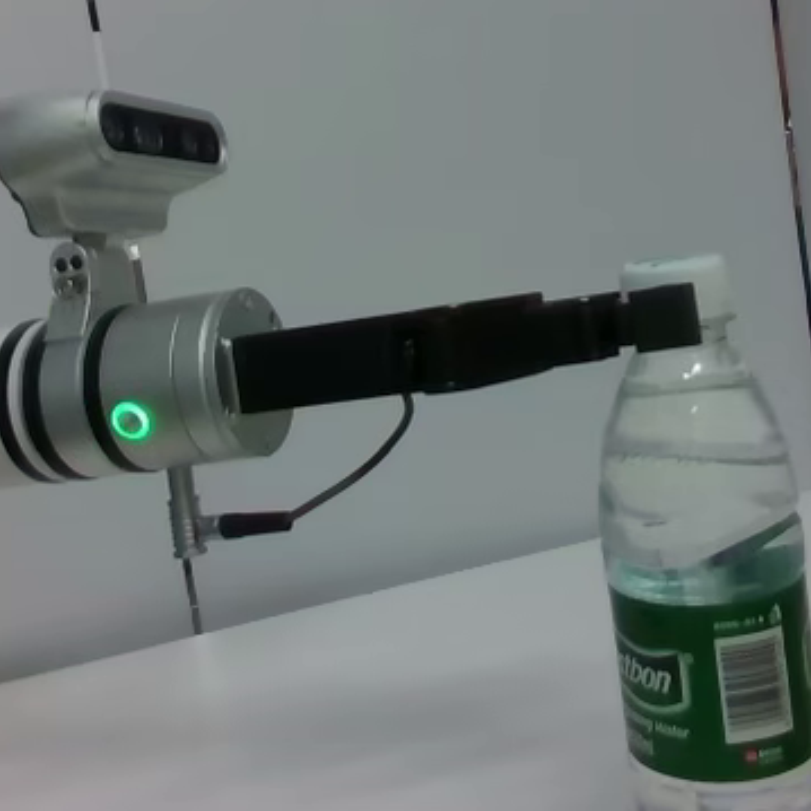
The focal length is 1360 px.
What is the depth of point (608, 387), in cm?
85.1
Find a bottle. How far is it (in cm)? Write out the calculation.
Pixel: (703, 550)
Edges: (605, 547), (800, 528)
Size in the image = √((800 - 605)² + (547 - 528)²) = 196 px
Actual size ≈ 5.9 cm
Depth = focal length · actual size / size in the image = 1360 · 5.9 / 196 = 40.9 cm
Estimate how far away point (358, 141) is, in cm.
80.2
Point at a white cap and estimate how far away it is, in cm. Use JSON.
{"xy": [703, 269], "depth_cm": 41.6}
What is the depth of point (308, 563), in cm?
81.2
